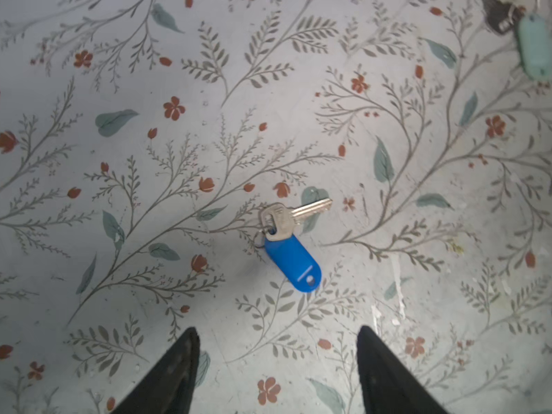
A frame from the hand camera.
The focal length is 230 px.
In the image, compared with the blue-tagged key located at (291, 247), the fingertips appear lower.
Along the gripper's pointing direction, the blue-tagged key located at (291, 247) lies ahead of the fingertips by 7.3 cm.
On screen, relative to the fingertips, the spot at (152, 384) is lower.
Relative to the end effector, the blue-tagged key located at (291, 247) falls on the right.
